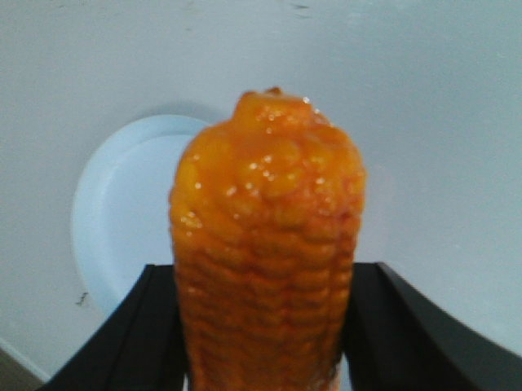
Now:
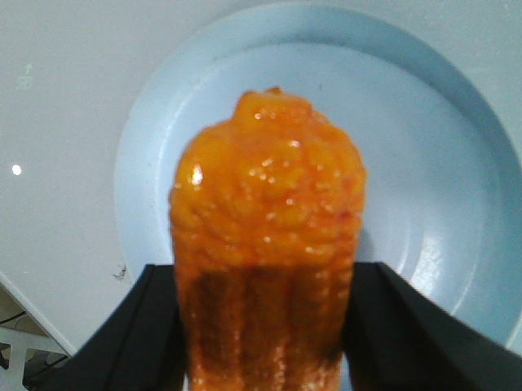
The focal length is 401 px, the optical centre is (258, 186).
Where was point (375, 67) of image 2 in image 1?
hidden
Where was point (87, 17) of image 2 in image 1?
[52, 139]
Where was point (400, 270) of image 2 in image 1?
hidden
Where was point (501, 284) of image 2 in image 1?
hidden
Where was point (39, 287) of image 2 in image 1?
[15, 332]
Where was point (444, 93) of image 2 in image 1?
hidden
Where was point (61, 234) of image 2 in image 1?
[33, 284]
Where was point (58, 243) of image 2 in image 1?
[30, 292]
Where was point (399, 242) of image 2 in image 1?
hidden
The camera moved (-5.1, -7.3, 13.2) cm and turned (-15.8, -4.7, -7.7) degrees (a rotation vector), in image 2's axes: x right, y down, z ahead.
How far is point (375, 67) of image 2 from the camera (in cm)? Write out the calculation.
Same point in image 1: hidden, so can't triangulate
Depth ≈ 16.2 cm
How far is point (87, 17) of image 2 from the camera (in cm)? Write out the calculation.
Same point in image 1: (52, 139)
Lens distortion: small
Corrected for the turn = (52, 139) rotated by (15.8, 4.7, 7.7) degrees = (93, -3)
Shift in y = -3 − 17 = -20 px
Pixels from centre = -3 − 186 = -189 px
Depth = (focal length × move down − pixels from centre × move ahead) / shift = (401 × (-7.3) − (-189) × 13.2) / (-20) = (-2927.3 − (-2494.8)) / (-20) = -432.5 / (-20) = 21.6 cm
